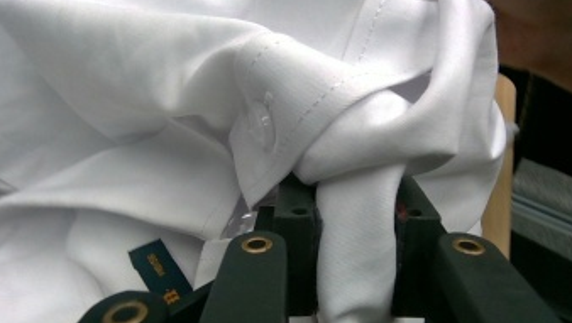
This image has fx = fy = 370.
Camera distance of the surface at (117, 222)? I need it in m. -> Around 0.153 meters
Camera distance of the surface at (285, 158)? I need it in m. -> Around 0.086 meters
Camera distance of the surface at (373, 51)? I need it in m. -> Around 0.086 meters
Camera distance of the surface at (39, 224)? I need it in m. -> Around 0.160 meters
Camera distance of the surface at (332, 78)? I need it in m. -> Around 0.078 meters
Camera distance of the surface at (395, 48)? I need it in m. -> Around 0.085 meters
